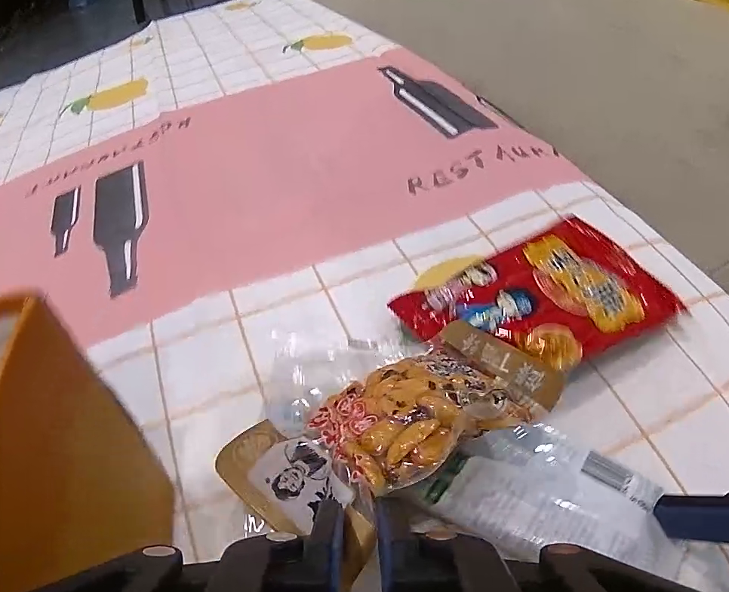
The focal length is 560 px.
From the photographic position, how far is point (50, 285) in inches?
13.57

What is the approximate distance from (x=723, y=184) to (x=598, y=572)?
1.249ft

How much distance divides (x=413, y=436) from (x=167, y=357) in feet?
0.56

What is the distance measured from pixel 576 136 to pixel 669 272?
16.8 cm

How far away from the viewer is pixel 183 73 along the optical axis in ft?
1.97

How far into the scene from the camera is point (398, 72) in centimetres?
50.6

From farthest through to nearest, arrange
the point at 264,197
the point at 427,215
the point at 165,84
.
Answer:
1. the point at 165,84
2. the point at 264,197
3. the point at 427,215

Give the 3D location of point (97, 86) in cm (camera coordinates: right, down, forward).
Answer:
(-34.1, -28.4, 64.0)

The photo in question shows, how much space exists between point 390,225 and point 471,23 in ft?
1.40

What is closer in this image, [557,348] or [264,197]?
[557,348]

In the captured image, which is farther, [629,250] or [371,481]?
[629,250]

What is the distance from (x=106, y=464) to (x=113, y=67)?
0.70 meters

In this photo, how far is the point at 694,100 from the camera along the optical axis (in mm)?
445

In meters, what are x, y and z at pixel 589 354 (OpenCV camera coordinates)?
(0.095, 0.023, 0.223)

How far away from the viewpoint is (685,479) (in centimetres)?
19.7

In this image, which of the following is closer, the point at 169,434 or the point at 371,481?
the point at 371,481

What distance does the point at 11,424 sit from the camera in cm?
12.1

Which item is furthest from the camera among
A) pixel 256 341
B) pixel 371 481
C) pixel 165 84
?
pixel 165 84

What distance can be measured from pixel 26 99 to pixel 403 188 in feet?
2.17

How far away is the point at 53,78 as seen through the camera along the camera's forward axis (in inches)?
28.80

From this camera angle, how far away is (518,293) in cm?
24.8

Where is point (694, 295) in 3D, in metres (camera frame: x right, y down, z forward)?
(0.177, -0.006, 0.267)

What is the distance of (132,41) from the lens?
0.78 m
